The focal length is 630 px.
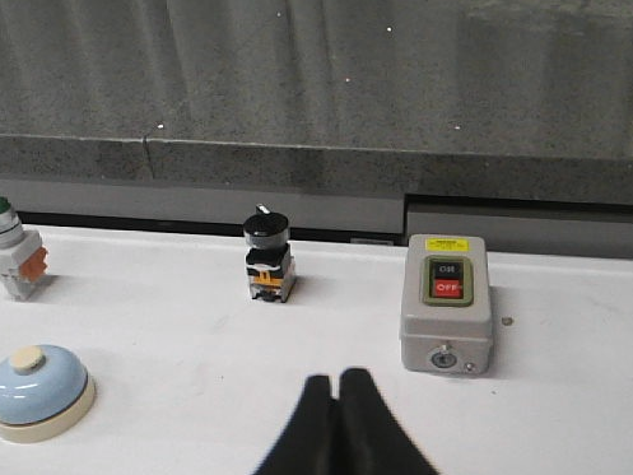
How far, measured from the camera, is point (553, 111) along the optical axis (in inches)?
21.50

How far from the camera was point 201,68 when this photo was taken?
0.691 meters

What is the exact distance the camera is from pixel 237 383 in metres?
0.424

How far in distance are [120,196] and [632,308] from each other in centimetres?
44.5

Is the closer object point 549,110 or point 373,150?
point 373,150

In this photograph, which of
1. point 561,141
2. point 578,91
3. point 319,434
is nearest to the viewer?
point 319,434

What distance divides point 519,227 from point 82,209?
0.403 metres

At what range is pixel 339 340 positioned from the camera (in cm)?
45.4

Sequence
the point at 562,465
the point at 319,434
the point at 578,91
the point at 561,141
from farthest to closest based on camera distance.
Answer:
the point at 578,91 → the point at 561,141 → the point at 562,465 → the point at 319,434

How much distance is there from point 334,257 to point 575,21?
48.9 cm

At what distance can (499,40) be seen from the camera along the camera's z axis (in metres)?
0.733

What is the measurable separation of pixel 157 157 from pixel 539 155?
0.312 m

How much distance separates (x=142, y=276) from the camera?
53.4cm

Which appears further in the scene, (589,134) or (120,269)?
(120,269)

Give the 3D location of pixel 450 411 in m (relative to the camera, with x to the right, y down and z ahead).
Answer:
(0.084, 0.110, 0.392)

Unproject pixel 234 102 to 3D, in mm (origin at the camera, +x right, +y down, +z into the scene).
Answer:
(-77, -128, 601)

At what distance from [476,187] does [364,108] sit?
13.7 cm

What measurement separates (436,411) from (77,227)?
39.1cm

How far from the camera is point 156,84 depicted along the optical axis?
65.3 centimetres

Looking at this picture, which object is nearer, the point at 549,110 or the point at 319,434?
the point at 319,434

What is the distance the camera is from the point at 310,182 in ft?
1.731

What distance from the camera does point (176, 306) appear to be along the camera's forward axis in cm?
49.8

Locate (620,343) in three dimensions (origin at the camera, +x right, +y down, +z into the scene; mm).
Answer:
(213, 74, 435)
